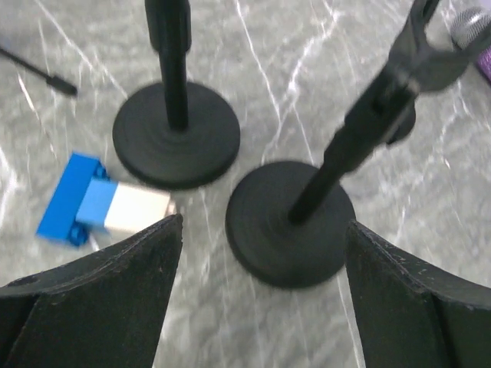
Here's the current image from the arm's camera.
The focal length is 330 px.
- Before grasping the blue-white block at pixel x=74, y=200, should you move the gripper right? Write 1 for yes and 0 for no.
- 0
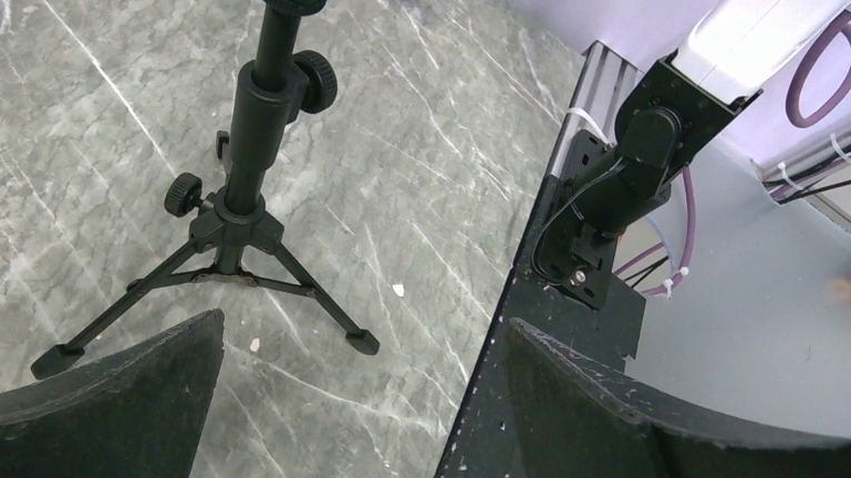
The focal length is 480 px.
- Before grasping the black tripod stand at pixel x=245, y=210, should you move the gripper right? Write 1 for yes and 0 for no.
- 0
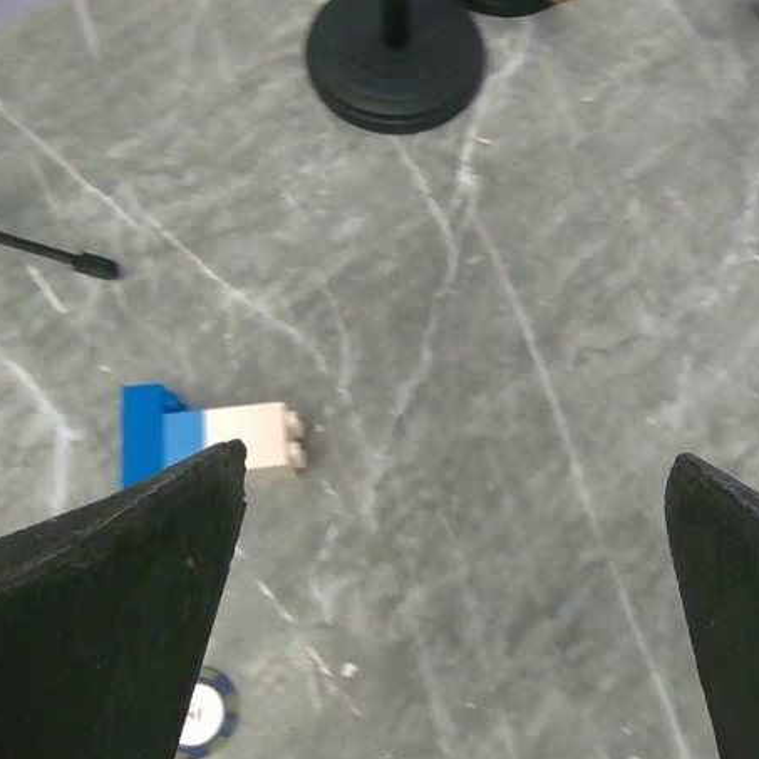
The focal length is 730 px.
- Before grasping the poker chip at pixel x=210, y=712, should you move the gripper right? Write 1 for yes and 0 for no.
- 0
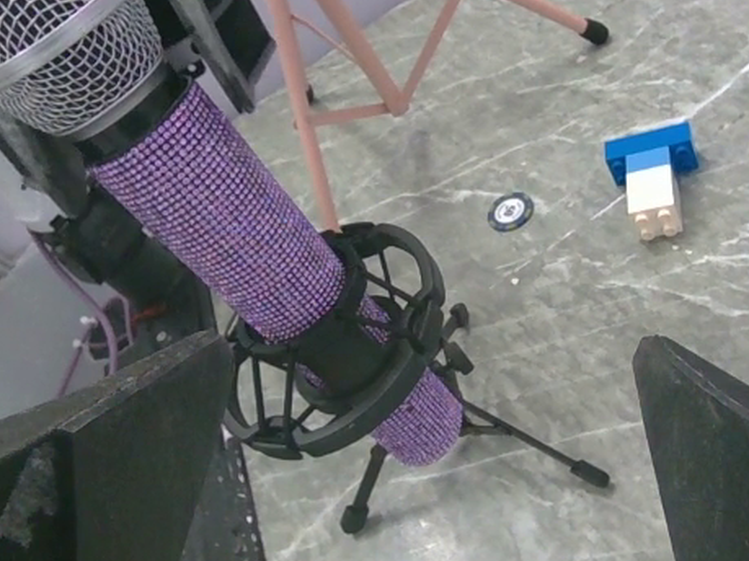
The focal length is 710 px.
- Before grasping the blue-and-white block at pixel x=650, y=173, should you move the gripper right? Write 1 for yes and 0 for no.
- 1
